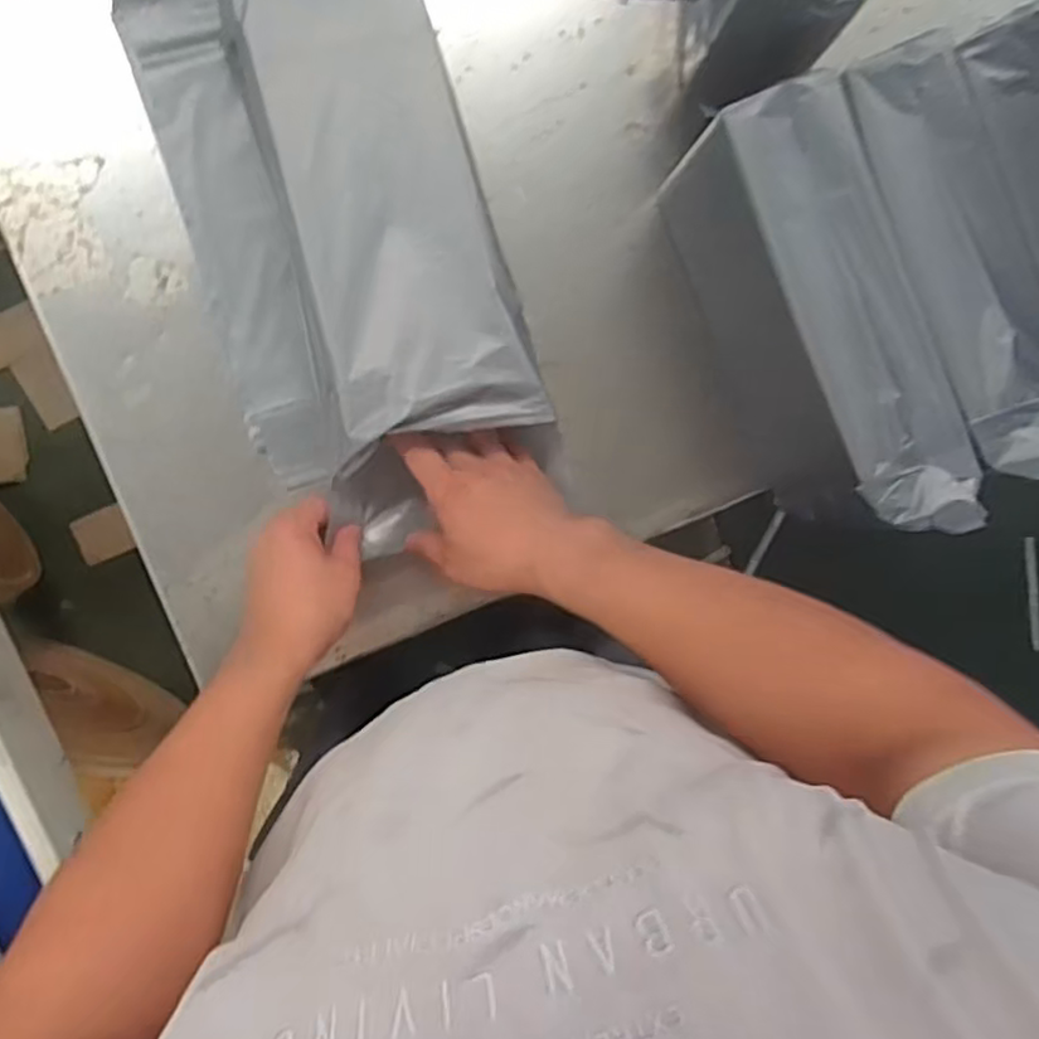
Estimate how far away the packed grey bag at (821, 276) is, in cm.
62.0
